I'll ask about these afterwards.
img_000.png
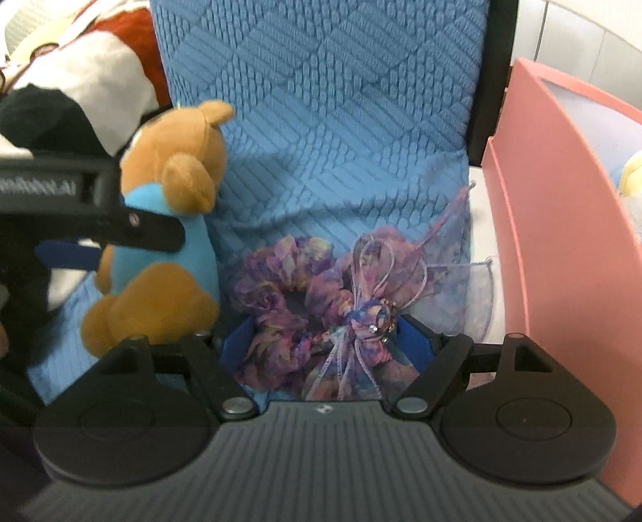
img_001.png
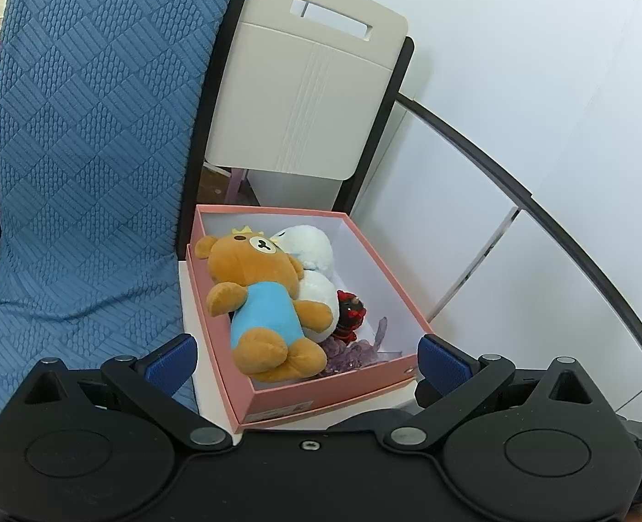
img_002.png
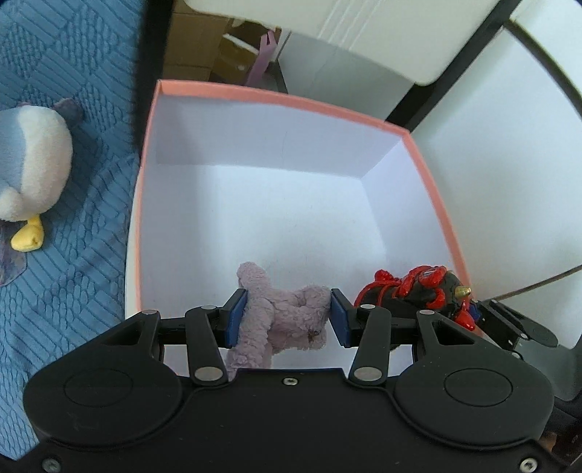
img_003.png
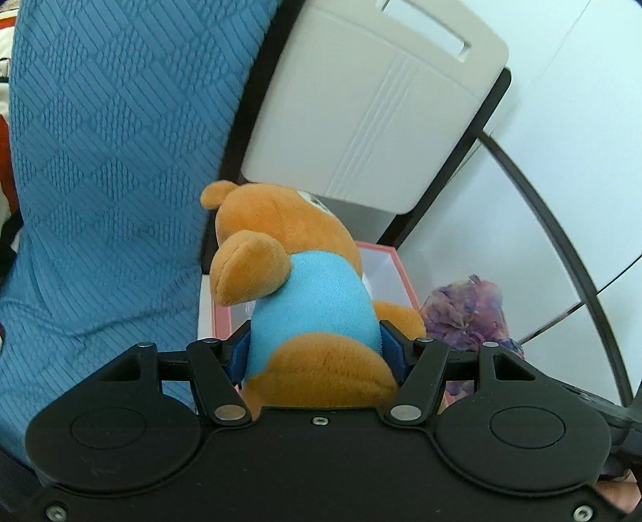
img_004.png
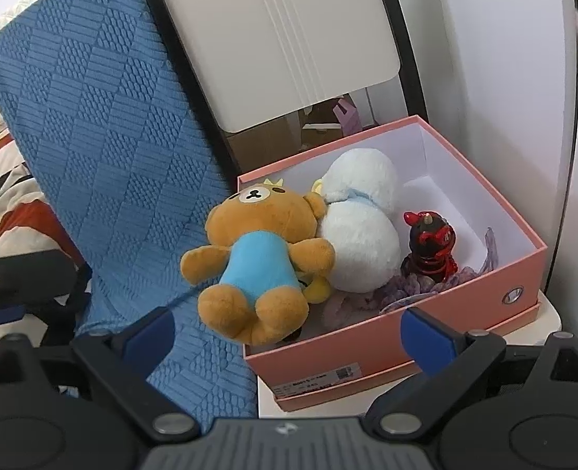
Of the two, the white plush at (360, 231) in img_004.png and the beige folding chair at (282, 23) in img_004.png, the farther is the beige folding chair.
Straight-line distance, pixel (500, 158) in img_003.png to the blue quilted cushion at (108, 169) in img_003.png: 0.64 metres.
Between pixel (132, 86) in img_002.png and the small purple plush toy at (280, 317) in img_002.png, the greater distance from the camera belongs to pixel (132, 86) in img_002.png.
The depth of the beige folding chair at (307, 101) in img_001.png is 0.54 metres.
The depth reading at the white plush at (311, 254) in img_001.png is 0.54 metres.
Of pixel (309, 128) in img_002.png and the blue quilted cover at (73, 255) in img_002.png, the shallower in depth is the blue quilted cover at (73, 255) in img_002.png.
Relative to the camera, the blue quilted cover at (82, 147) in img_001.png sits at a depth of 0.42 metres.
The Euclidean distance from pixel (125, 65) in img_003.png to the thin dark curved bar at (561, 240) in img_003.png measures 0.61 metres.
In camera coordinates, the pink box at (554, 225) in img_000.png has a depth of 0.12 metres.
